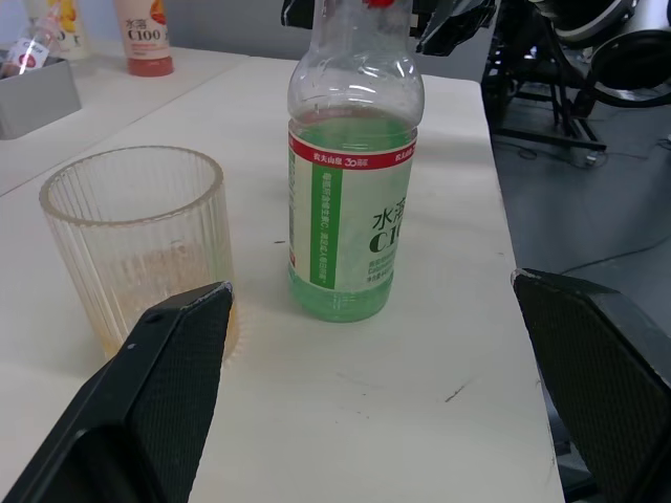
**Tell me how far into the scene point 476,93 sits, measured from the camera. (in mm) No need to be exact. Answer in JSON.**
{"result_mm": 609}

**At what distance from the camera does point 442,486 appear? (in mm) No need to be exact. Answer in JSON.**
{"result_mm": 165}

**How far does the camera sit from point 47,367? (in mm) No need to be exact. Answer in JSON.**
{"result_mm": 200}

